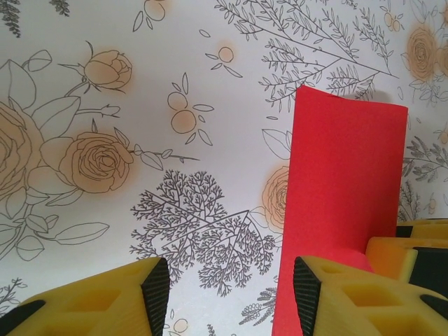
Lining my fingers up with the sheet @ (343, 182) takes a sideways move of 7.6 cm right.
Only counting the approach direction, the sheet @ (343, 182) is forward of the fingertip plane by 9.0 cm.
